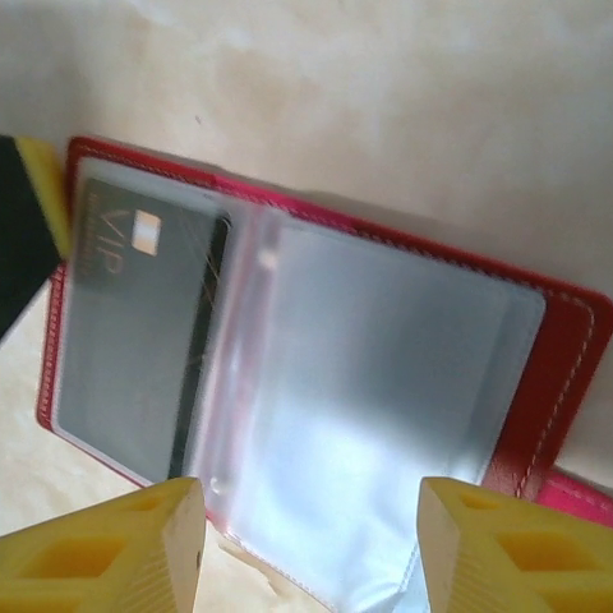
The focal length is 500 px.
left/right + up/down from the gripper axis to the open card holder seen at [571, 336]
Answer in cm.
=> 5.5 centimeters right / 2.2 centimeters up
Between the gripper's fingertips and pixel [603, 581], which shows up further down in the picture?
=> pixel [603, 581]
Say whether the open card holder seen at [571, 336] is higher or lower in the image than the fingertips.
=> higher
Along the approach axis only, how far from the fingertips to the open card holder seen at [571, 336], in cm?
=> 2.3 centimeters
